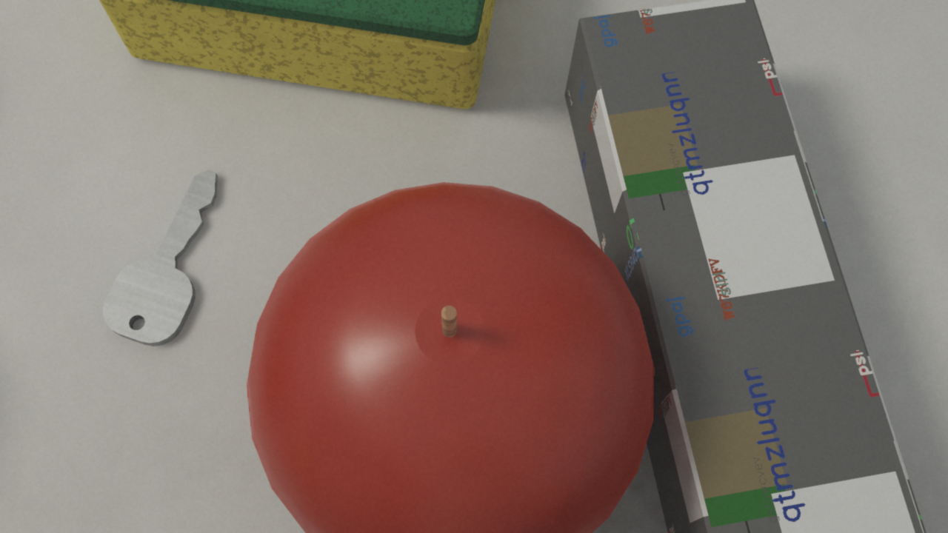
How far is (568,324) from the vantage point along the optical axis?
17.6cm

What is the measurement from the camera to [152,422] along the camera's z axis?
0.242 meters

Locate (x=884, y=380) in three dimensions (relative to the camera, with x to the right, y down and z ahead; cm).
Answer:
(10.3, 2.9, 24.7)

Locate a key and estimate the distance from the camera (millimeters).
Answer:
(161, 276), 251 millimeters

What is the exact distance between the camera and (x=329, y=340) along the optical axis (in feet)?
0.571

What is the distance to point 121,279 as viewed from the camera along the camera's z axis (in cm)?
25.1

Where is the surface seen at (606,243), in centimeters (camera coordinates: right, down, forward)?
(3.3, -0.6, 25.0)

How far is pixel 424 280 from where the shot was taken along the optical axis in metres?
0.175

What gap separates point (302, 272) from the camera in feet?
0.613

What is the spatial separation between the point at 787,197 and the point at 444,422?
10.3cm

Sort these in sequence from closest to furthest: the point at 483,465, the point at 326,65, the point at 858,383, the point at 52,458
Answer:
the point at 483,465 → the point at 858,383 → the point at 52,458 → the point at 326,65

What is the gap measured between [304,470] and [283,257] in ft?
0.301

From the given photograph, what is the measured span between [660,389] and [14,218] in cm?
17.2

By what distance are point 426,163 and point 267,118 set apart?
4.6cm

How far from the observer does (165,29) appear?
10.13 inches

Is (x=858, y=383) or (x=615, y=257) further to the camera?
(x=615, y=257)

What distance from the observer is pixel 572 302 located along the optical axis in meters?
0.178
